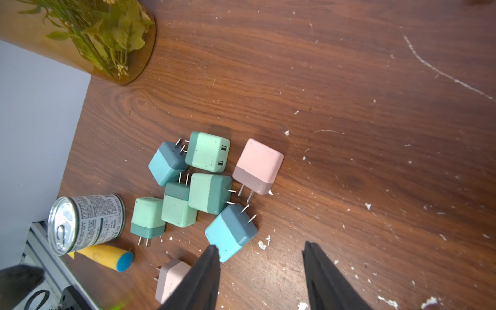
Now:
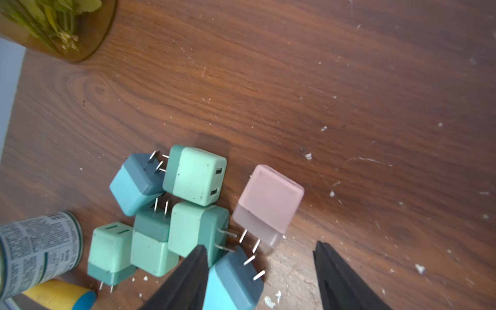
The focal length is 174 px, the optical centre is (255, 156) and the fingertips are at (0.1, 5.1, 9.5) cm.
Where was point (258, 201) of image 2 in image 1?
[249, 162]
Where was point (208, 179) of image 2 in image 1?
[216, 152]
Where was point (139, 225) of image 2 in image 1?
[168, 190]
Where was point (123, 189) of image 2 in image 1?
[158, 165]
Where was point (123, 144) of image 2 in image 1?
[156, 139]
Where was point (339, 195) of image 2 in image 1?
[309, 158]
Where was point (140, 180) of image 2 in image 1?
[169, 158]
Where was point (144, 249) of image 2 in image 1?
[171, 207]
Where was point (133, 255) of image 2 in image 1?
[163, 213]
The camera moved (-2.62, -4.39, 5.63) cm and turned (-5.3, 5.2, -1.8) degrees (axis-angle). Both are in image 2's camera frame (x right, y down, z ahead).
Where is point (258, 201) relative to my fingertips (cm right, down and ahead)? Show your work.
Match in image 1: (249, 162)
Lens distortion: small
Corrected for the turn = (249, 162) rotated by (5.3, -5.2, 1.8) degrees = (233, 145)
Disparity in y = 145 − 201 = -56 px
Pixels from centre = 145 − 156 = -11 px
Depth = (focal length × move down − pixels from centre × move ahead) / disparity = (174 × (-4.39) − (-11) × 5.63) / (-56) = (-763.86 − (-61.93)) / (-56) = -701.93 / (-56) = 12.5 cm
Right of the camera ≈ 0.2 cm
Down from the camera ≈ 3.0 cm
From the fingertips = (right, down, depth) − fingertips = (0.2, 3.0, 12.5) − (0.1, 5.1, 9.5) = (0.1, -2.1, 3.0) cm
Between the fingers? no
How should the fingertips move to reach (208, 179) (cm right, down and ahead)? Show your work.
Match in image 1: (216, 152)
Lens distortion: small
Corrected for the turn = (216, 152) rotated by (5.3, -5.2, 1.8) degrees = (199, 134)
Disparity in y = 134 − 179 = -45 px
Pixels from centre = 134 − 156 = -22 px
Depth = (focal length × move down − pixels from centre × move ahead) / disparity = (174 × (-4.39) − (-22) × 5.63) / (-45) = (-763.86 − (-123.86)) / (-45) = -640 / (-45) = 14.2 cm
Right of the camera = (x − centre x) × depth / focal length = (208 − 255) × 14.2 / 174 = -3.8 cm
Down from the camera = (y − centre y) × depth / focal length = (179 − 156) × 14.2 / 174 = 1.9 cm
From the fingertips = (right, down, depth) − fingertips = (-3.8, 1.9, 14.2) − (0.1, 5.1, 9.5) = (-3.9, -3.2, 4.7) cm
Between the fingers? no
